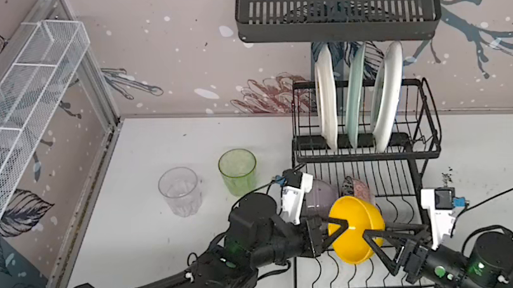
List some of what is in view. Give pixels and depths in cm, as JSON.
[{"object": "clear glass tumbler", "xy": [179, 186], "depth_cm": 104.9}, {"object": "white plate blue rim", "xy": [387, 101], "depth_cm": 77.0}, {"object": "pale green plate", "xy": [355, 82], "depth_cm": 77.7}, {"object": "white wire mesh shelf", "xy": [30, 80], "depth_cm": 86.9}, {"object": "white plate", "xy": [323, 71], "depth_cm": 78.7}]
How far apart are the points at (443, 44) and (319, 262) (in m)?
0.603
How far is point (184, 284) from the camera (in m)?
0.574
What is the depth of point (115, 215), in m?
1.044
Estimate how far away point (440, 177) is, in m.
1.105
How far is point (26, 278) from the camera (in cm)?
91.5
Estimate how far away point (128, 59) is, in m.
1.145
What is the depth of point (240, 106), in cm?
126.5
